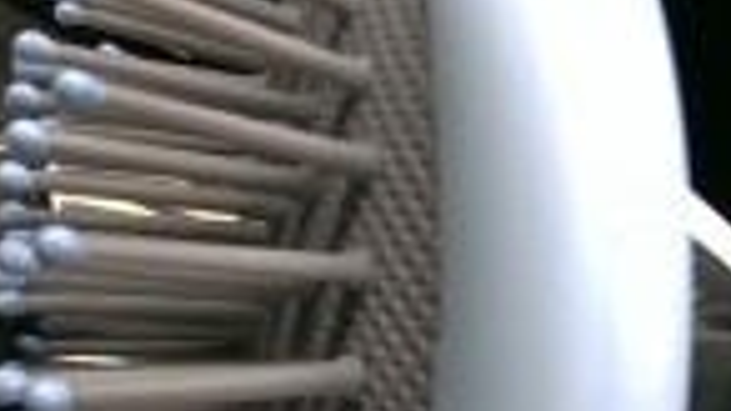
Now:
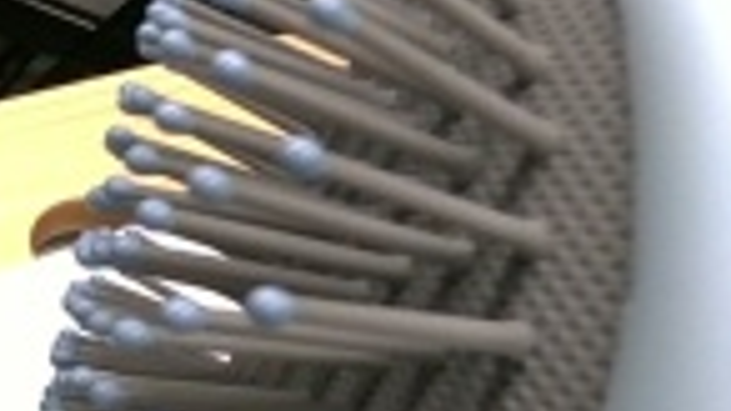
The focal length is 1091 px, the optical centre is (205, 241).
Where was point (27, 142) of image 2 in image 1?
hidden
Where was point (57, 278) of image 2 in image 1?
hidden
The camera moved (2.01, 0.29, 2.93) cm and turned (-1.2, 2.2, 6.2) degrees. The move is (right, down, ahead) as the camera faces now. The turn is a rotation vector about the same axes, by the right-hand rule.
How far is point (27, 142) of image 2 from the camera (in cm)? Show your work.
In image 1: hidden, so can't triangulate
Depth by eye ≈ 41.6 cm
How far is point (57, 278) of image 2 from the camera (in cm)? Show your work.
In image 1: hidden, so can't triangulate
Depth by eye ≈ 34.5 cm
